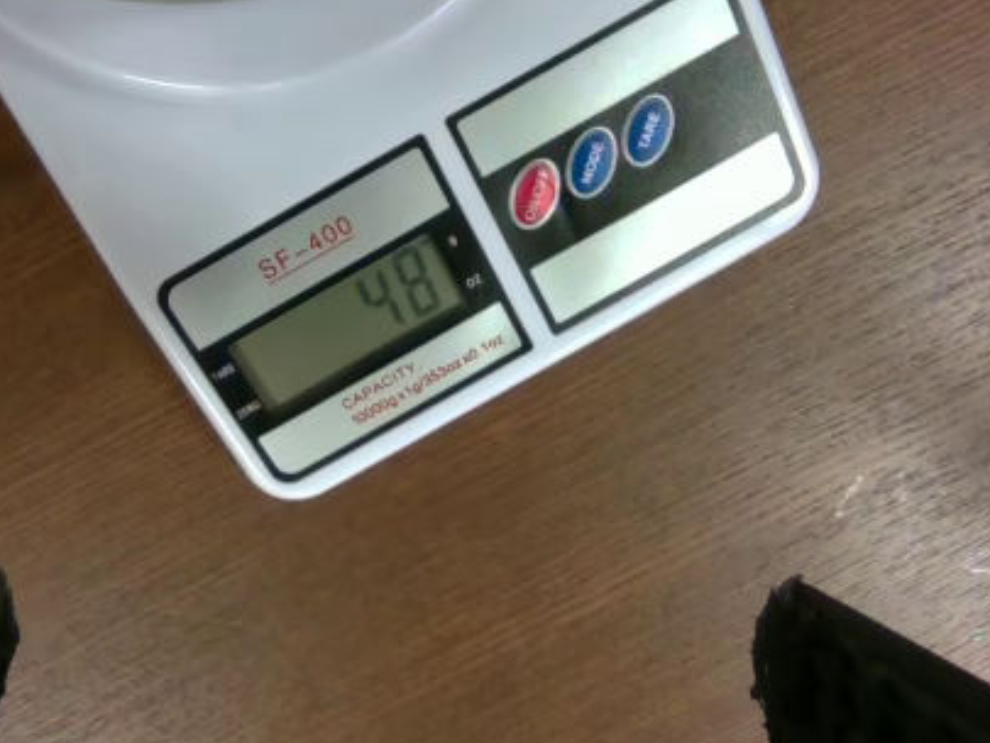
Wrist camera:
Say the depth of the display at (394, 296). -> about 18.0 cm
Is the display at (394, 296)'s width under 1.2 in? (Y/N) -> Y
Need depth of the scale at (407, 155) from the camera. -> about 17.2 cm
